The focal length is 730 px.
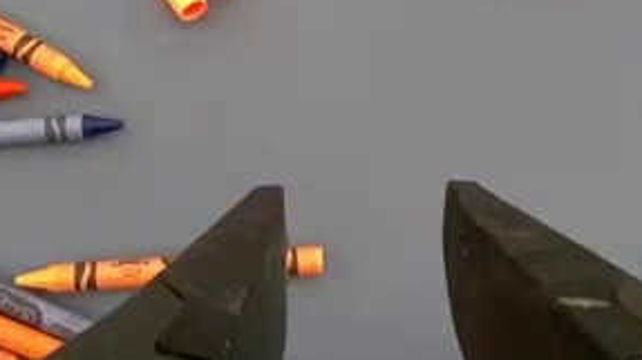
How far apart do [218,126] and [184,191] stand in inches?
0.90

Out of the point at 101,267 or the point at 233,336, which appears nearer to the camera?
the point at 233,336

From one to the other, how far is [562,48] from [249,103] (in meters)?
0.107

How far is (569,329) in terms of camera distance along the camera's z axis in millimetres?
69

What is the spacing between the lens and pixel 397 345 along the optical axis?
0.231 meters

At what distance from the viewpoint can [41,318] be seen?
215 mm

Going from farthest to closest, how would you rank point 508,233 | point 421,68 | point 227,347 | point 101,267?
point 421,68
point 101,267
point 508,233
point 227,347

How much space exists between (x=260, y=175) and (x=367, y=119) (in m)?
0.039

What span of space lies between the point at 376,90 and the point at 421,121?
18 millimetres

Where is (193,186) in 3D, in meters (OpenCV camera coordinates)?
(-0.040, 0.002, 0.229)

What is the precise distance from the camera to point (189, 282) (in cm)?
7.5

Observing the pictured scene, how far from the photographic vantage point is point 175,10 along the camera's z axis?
22.7 centimetres

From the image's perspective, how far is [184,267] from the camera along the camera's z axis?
0.079 meters

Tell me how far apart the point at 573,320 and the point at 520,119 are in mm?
181

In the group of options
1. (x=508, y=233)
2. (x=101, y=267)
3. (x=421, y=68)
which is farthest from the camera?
(x=421, y=68)

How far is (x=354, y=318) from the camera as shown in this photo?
0.230 meters

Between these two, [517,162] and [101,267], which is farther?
[517,162]

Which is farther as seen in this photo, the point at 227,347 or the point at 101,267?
the point at 101,267

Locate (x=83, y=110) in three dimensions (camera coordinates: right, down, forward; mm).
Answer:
(-75, -22, 228)

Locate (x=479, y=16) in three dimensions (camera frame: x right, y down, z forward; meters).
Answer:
(0.053, -0.055, 0.244)

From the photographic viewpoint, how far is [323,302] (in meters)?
0.230

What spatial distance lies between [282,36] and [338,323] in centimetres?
9.2

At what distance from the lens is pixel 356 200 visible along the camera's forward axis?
23.4cm
